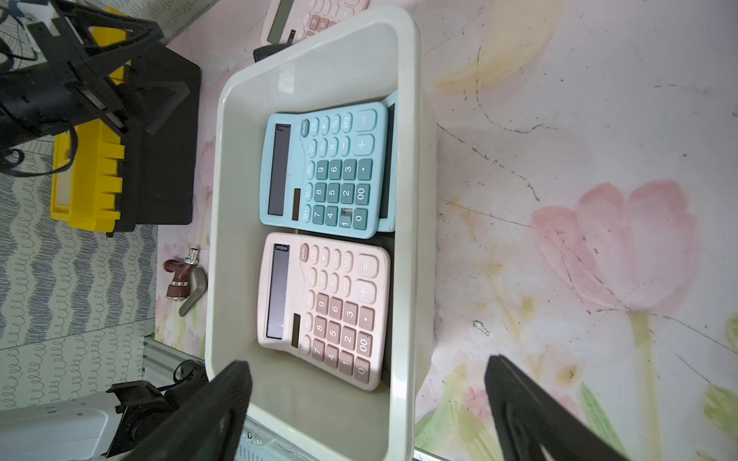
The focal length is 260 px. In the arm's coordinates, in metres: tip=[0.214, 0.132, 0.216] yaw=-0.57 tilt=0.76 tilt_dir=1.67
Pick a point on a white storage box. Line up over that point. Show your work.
White storage box: at (359, 60)
Where the gripper would land: (466, 297)
Error right in the image: about -0.055 m
Error up in the image: about 0.187 m
Image right, in the arm's axes = (cos(yaw), sin(yaw)) = (cos(-0.57), sin(-0.57)) = (0.842, -0.540)
Image up, in the arm's axes = (-sin(yaw), cos(yaw)) = (0.540, 0.842)
Move = error right * image right + error up * image up = -0.055 * (0.842, -0.540) + 0.187 * (0.540, 0.842) = (0.055, 0.187) m
Target = tip + move = (0.214, 0.132) + (0.055, 0.187) = (0.269, 0.319) m
Distance to move = sqrt(0.055^2 + 0.187^2) = 0.195 m
Lined up before the move (within 0.02 m)? 0.195 >= 0.02, so no
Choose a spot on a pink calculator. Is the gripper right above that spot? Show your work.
Pink calculator: at (324, 279)
Where the gripper would land: (466, 297)
Error right in the image: about -0.118 m
Error up in the image: about 0.018 m
Image right, in the arm's axes = (cos(yaw), sin(yaw)) = (cos(-0.57), sin(-0.57)) = (0.842, -0.540)
Image up, in the arm's axes = (-sin(yaw), cos(yaw)) = (0.540, 0.842)
Move = error right * image right + error up * image up = -0.118 * (0.842, -0.540) + 0.018 * (0.540, 0.842) = (-0.090, 0.079) m
Target = tip + move = (0.214, 0.132) + (-0.090, 0.079) = (0.124, 0.211) m
Distance to move = sqrt((-0.090)^2 + 0.079^2) = 0.120 m
Lined up (within 0.02 m)? 0.120 >= 0.02, so no
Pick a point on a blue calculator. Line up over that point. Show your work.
Blue calculator: at (321, 179)
Where the gripper would land: (466, 297)
Error right in the image: about -0.123 m
Error up in the image: about 0.111 m
Image right, in the arm's axes = (cos(yaw), sin(yaw)) = (cos(-0.57), sin(-0.57)) = (0.842, -0.540)
Image up, in the arm's axes = (-sin(yaw), cos(yaw)) = (0.540, 0.842)
Move = error right * image right + error up * image up = -0.123 * (0.842, -0.540) + 0.111 * (0.540, 0.842) = (-0.044, 0.160) m
Target = tip + move = (0.214, 0.132) + (-0.044, 0.160) = (0.170, 0.292) m
Distance to move = sqrt((-0.044)^2 + 0.160^2) = 0.166 m
Lined up before the move (within 0.02 m)? 0.166 >= 0.02, so no
